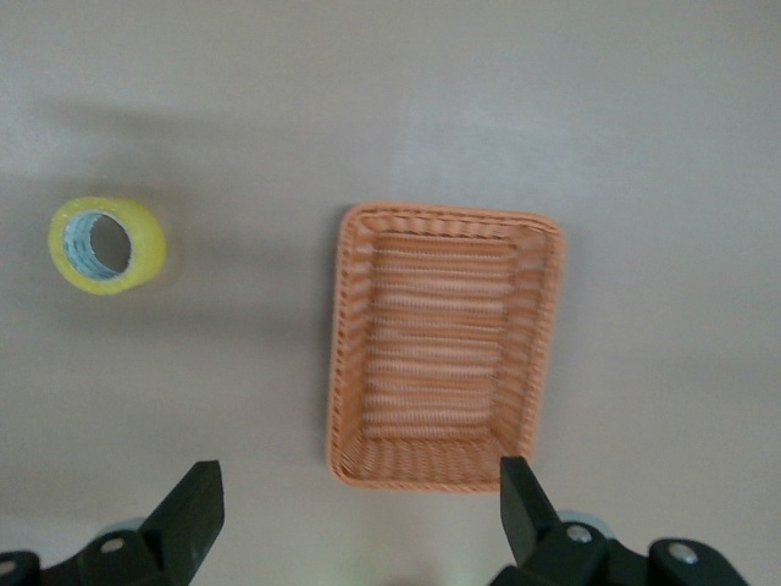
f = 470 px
Input: Which object, the basket at x=448, y=289 or the tape at x=71, y=250, has the smaller real-world dimensions?
Output: tape
Input: Someone wants to drag the basket at x=448, y=289 to the tape at x=71, y=250. Do they drag it right or left in the picture?
Output: left
